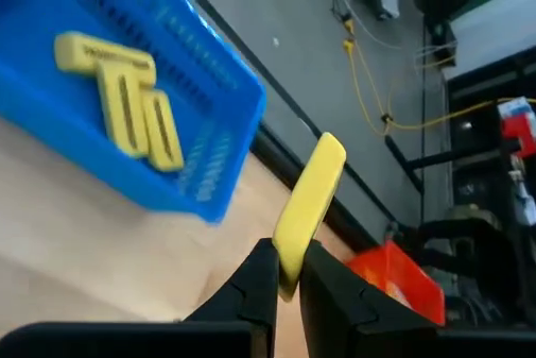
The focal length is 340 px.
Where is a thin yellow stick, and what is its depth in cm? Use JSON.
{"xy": [310, 207], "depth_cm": 10.9}
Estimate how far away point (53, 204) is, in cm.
18.2
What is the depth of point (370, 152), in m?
2.686
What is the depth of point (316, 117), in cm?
219.3
